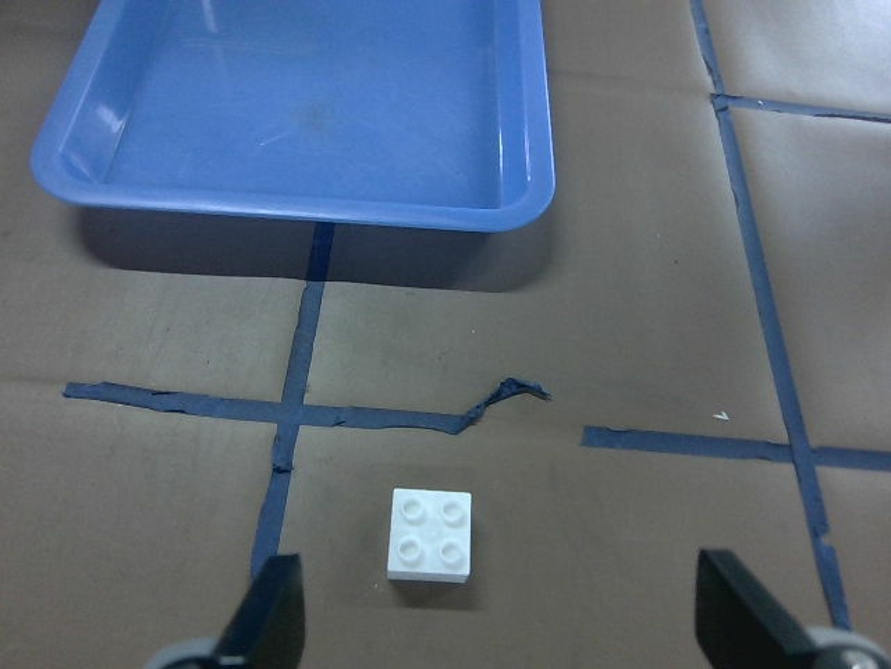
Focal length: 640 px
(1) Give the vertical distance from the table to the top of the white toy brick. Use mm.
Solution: 24
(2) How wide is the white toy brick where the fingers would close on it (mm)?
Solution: 31
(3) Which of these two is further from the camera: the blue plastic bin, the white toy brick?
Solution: blue plastic bin
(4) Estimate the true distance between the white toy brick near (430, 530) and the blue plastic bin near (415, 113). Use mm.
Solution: 254
